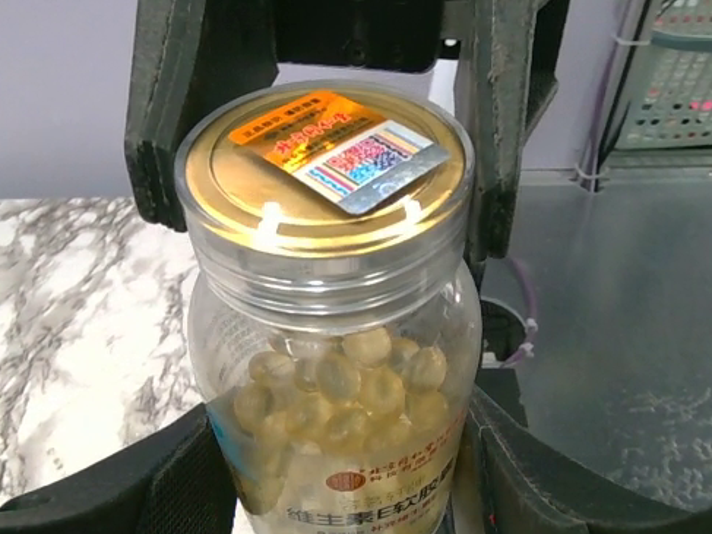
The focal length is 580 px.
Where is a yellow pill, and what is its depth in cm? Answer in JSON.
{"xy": [367, 348], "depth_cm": 8.0}
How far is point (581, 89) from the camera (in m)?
0.693
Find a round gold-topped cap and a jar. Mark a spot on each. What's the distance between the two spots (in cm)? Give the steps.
Round gold-topped cap: pixel (244, 198), depth ≈ 7.0 cm
Jar: pixel (335, 319), depth ≈ 7.3 cm
Difference in the image plane ≈ 1.8 cm
Depth difference = 7.3 - 7.0 = 0.3 cm
Distance = sqrt(difference in the image plane^2 + depth difference^2) = sqrt(1.8^2 + 0.3^2) = 1.8 cm
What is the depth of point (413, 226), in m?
0.068
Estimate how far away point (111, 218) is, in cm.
69.2
